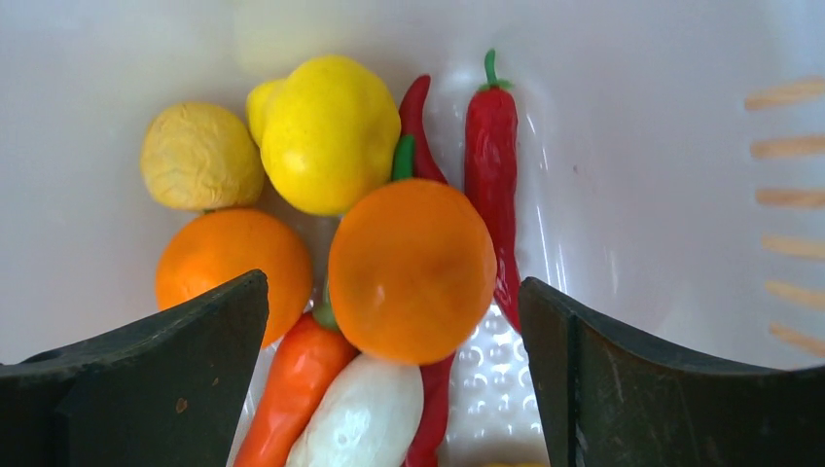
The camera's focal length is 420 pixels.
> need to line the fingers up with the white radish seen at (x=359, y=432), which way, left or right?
left
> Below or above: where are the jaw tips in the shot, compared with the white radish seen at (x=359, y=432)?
above
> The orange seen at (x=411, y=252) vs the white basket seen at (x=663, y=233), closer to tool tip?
orange
